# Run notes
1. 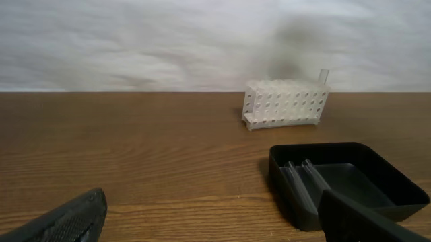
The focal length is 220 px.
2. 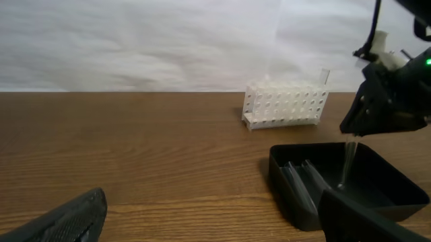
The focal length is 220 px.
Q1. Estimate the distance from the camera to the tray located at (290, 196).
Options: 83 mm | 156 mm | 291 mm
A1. 291 mm

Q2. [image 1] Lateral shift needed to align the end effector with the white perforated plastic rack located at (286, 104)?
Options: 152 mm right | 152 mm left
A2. 152 mm right

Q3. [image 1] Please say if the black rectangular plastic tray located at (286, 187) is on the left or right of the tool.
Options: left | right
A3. right

